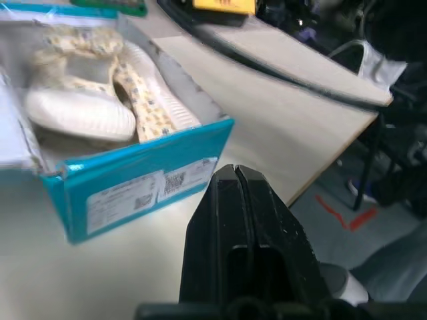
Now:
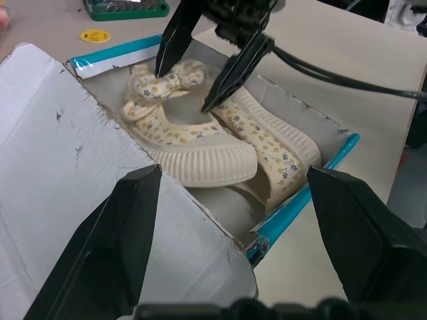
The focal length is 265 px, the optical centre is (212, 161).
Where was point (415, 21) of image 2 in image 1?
[387, 81]
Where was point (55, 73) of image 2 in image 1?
out of view
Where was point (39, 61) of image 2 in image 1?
out of view
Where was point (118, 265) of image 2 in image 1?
on the gripper
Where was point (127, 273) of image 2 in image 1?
on the gripper
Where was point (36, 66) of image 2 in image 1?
out of view
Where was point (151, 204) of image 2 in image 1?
on the gripper
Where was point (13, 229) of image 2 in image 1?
out of view
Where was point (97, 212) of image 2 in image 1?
on the gripper
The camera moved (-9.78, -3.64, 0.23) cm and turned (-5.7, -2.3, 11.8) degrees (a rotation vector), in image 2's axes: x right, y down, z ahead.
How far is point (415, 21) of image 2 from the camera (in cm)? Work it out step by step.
Match in image 1: (387, 81)
Lens distortion: too large to triangulate
Depth ≈ 88.1 cm
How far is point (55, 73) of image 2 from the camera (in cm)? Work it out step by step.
Match in image 1: out of view, so can't triangulate
Depth ≈ 21.0 cm
